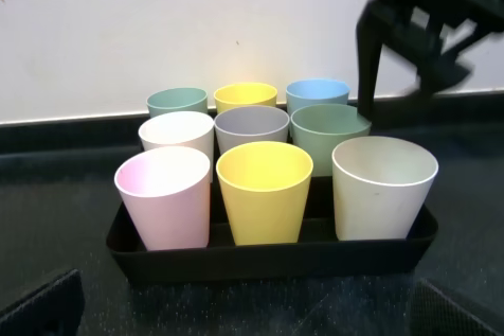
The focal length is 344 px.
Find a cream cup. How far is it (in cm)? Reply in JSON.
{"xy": [383, 188], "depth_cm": 23.6}
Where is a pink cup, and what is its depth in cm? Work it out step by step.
Position in the image: (164, 196)
Edge pixels: (122, 198), (209, 198)
Size in the image = 209 - 122 = 87 px
Physical size ~ 6.5 cm
Depth = focal length * physical size / size in the image = 344 * 6.5 / 87 = 25.7 cm
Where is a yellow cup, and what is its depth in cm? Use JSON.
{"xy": [265, 191], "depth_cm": 23.6}
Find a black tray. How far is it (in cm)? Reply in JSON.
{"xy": [267, 262], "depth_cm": 27.1}
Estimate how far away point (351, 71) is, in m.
0.46
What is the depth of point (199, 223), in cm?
27.3
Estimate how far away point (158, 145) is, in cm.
32.7
